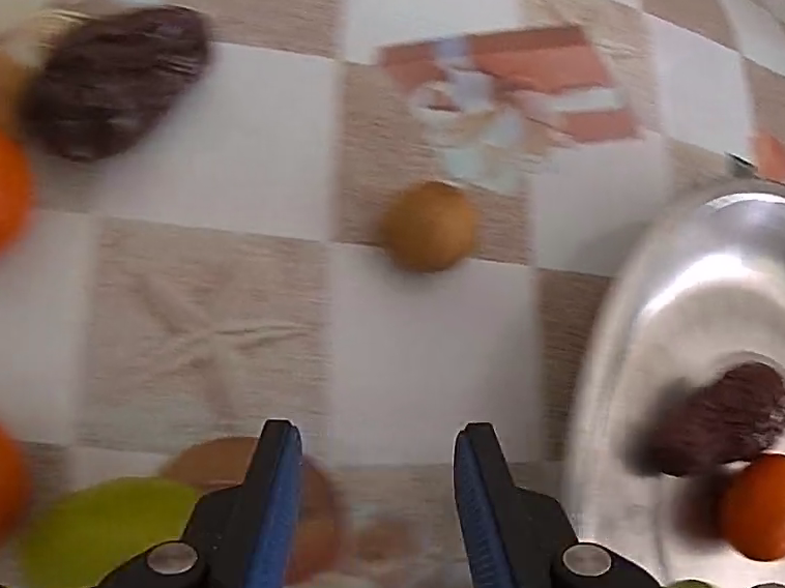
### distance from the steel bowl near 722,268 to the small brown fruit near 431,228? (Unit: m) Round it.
Just about 0.13 m.

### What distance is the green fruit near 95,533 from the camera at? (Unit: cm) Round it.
11 cm from the camera.

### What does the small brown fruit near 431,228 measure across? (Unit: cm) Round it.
Approximately 3 cm.

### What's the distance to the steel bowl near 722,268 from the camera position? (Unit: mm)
Close to 215 mm.

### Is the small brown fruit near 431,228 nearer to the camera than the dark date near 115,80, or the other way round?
The dark date is the nearer one.

